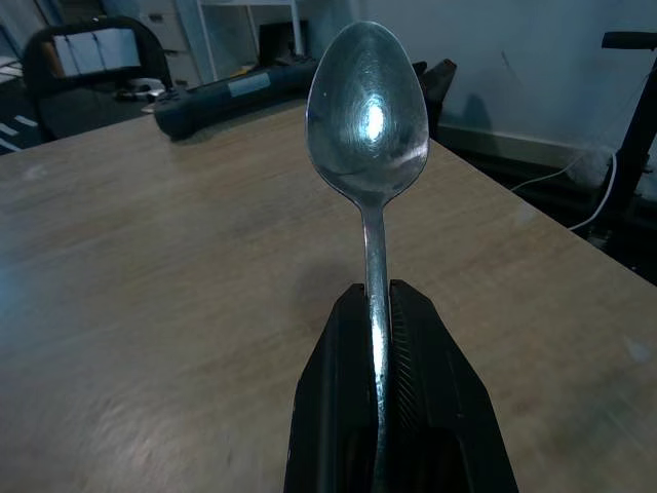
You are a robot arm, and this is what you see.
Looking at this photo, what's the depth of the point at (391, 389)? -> 82 mm.
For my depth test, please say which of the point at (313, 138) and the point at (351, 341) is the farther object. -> The point at (313, 138).
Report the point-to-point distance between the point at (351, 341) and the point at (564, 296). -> 157 mm.
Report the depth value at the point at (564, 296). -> 193 mm.
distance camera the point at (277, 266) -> 251 mm.
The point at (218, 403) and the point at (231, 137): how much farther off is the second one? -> 294 mm.
